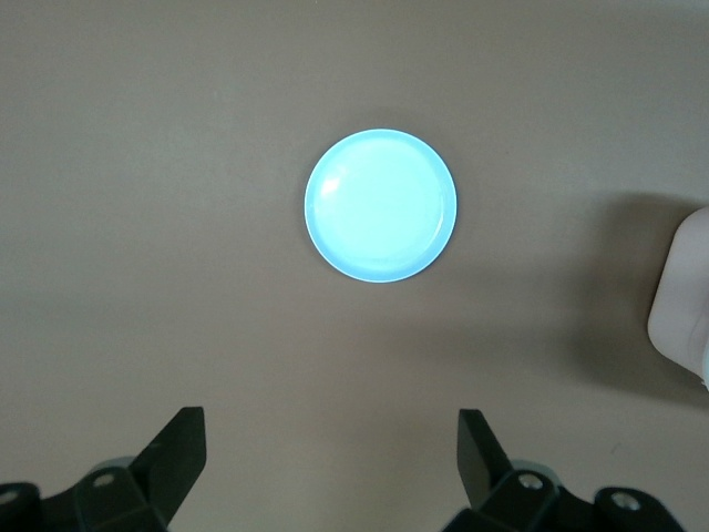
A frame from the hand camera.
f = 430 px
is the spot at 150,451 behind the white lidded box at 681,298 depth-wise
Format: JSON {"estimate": false}
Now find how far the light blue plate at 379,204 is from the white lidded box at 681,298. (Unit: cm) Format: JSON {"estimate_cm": 36.4}
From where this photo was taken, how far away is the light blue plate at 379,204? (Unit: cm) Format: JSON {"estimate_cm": 53.6}
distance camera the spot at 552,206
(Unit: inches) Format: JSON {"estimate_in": 21.1}
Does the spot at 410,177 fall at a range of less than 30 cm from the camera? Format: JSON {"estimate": false}
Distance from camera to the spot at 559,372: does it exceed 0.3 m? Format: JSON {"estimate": true}
